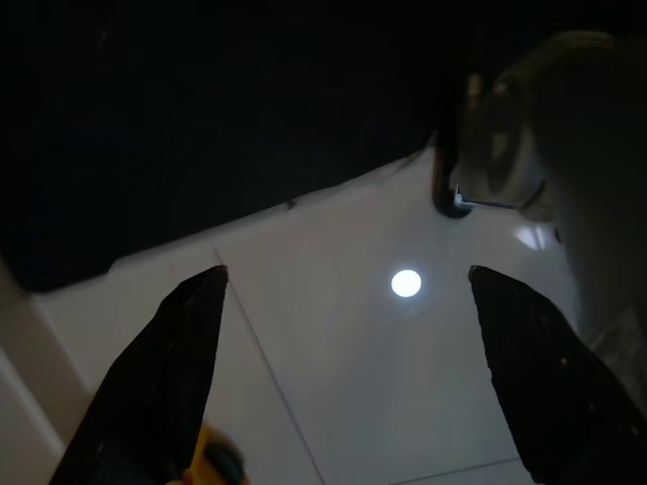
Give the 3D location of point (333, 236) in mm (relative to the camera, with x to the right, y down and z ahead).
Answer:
(15, -10, 649)

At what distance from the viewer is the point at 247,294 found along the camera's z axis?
0.695 metres

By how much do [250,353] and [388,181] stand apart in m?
0.393

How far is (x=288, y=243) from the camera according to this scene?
65.8cm

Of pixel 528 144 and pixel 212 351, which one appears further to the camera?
pixel 528 144

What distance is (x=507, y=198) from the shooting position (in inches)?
10.26

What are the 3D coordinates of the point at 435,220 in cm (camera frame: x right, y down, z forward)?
(17.2, -3.5, 62.6)

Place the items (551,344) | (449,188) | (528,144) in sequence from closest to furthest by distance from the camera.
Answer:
1. (551,344)
2. (528,144)
3. (449,188)

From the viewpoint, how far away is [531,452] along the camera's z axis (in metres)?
0.083

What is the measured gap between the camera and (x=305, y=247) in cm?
65.9

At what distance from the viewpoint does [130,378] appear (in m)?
0.071

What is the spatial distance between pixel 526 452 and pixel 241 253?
61.3cm

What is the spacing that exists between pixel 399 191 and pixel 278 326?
313mm

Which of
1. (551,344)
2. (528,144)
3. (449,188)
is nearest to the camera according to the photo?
(551,344)

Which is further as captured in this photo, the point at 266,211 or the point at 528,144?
the point at 266,211

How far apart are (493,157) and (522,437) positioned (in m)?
0.219

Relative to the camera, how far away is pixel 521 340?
3.29 inches

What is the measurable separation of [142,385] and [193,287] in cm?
3.0

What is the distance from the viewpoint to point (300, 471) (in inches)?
31.67

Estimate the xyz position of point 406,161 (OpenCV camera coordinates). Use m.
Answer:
(0.123, -0.122, 0.599)

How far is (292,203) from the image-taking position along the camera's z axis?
0.637m

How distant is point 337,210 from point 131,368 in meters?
0.569

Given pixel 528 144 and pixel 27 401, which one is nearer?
pixel 528 144
